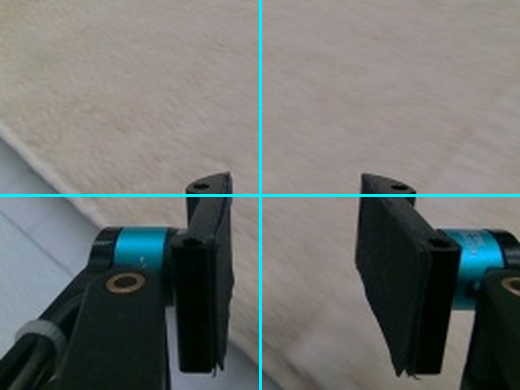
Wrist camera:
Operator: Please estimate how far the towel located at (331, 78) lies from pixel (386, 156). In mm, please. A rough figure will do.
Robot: 53mm.
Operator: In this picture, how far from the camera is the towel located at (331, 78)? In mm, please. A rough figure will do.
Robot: 218mm.
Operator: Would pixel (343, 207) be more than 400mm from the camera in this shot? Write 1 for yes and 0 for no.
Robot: 0
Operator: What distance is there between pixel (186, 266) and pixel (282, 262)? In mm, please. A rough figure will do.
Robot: 90mm.
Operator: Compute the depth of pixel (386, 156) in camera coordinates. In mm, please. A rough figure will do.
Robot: 190mm.
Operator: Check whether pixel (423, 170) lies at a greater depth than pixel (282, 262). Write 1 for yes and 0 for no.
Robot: 1
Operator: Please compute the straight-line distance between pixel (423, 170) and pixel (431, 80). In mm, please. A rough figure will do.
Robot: 59mm.
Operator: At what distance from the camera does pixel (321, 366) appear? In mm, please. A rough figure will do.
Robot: 140mm.
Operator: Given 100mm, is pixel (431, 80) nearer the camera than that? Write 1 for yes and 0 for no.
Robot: 0
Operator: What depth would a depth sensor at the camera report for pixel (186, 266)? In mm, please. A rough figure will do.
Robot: 74mm.
